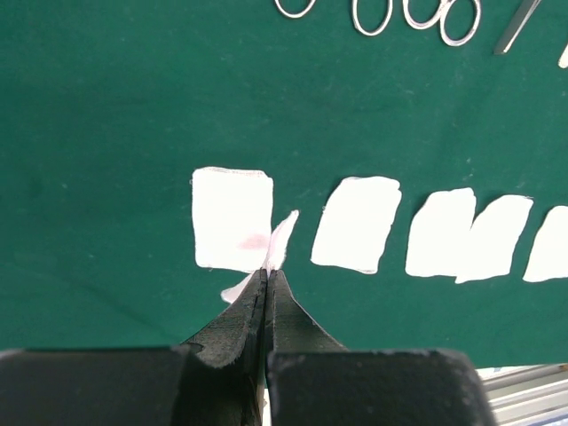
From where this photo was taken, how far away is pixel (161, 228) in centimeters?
20.9 cm.

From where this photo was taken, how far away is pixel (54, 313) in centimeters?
21.5 cm.

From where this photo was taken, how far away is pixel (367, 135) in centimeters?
21.6 cm.

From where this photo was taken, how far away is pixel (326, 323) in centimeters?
26.7 cm.

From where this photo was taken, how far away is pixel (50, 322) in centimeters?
21.7 cm.

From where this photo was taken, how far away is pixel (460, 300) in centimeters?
29.1 cm.

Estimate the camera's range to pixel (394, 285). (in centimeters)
26.8 cm.

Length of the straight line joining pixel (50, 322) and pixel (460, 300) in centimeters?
30.6 cm.

